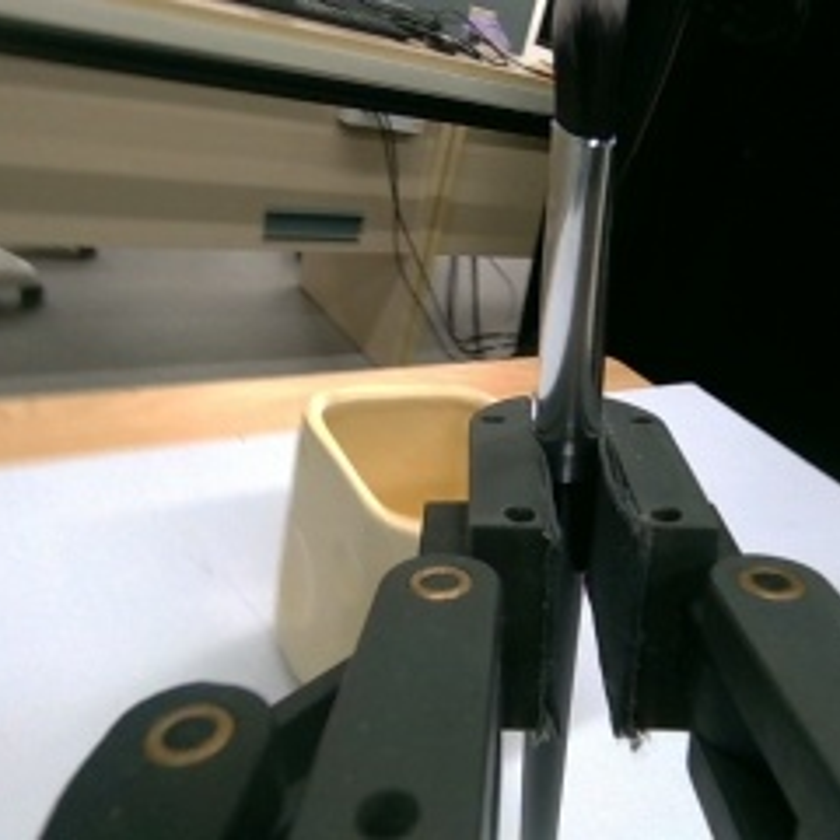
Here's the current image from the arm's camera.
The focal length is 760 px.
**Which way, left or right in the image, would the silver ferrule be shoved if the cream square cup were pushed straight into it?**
right

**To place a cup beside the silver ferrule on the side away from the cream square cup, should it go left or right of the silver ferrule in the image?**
right

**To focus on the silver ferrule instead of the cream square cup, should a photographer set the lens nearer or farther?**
nearer

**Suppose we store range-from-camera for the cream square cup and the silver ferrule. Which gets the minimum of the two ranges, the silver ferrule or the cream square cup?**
the silver ferrule

